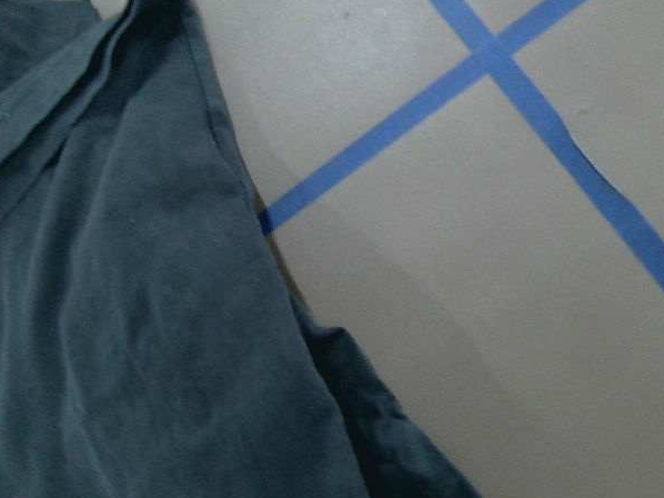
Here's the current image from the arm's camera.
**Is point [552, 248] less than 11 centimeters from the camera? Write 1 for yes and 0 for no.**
0

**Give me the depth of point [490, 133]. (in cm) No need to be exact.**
19

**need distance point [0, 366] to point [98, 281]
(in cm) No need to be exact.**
8

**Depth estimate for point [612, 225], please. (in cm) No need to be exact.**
18

